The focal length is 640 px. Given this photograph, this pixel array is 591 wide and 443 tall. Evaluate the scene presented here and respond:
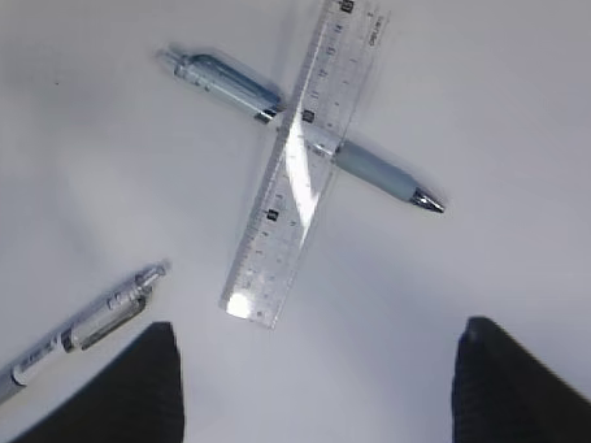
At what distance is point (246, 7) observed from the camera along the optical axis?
0.292 metres

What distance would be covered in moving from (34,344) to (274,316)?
129 mm

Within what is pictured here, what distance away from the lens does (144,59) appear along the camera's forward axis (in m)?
0.304

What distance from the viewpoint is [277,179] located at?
301mm

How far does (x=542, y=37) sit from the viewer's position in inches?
10.70

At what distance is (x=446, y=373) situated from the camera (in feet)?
1.001

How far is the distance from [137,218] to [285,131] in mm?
87

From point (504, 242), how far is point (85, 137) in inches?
8.14

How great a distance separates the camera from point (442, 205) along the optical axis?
0.289 m

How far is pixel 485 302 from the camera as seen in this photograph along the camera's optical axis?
0.296 metres

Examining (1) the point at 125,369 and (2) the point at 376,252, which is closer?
(1) the point at 125,369

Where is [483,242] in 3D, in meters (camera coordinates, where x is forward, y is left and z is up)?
(0.292, -0.087, -0.010)

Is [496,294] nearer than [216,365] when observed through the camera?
Yes

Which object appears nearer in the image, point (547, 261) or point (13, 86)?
point (547, 261)

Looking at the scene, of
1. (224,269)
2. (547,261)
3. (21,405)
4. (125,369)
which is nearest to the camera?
(125,369)

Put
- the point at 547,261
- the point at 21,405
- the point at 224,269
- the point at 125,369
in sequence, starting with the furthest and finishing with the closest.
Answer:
1. the point at 21,405
2. the point at 224,269
3. the point at 547,261
4. the point at 125,369

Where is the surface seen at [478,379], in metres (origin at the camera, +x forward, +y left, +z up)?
(0.103, -0.030, -0.026)

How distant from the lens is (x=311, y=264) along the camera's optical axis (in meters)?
0.307

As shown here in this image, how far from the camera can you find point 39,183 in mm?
325

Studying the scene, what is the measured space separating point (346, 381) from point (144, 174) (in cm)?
14.1

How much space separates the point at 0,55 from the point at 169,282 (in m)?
0.138

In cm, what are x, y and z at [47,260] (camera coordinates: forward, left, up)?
(33.1, 12.5, -2.0)
